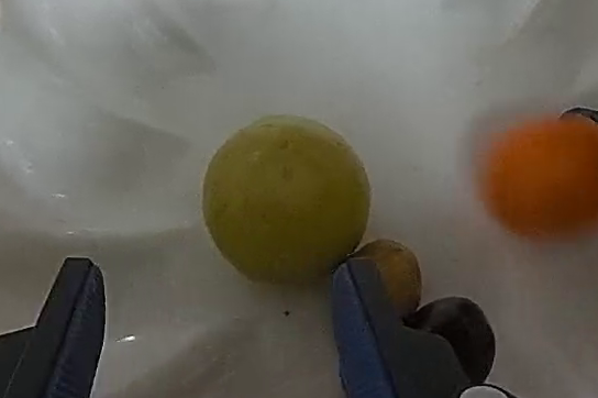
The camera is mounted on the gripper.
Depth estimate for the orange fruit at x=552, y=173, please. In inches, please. ~7.6 in
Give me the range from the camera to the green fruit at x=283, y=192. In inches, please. ~6.9 in
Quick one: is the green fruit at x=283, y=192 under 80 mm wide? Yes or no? yes
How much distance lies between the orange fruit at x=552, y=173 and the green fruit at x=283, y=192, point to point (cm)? ~9.0 cm
